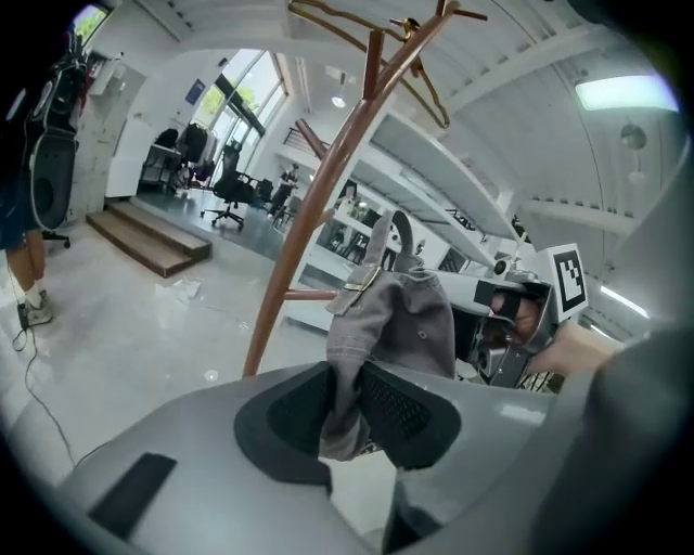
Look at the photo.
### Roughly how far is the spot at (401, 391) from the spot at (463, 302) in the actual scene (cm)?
10.2 cm

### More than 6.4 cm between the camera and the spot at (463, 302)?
Yep

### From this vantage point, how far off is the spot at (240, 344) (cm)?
95.5 cm

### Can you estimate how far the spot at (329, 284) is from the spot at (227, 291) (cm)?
110.3 cm

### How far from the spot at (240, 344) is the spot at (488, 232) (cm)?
290.6 cm

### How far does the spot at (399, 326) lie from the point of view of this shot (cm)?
12.3 cm

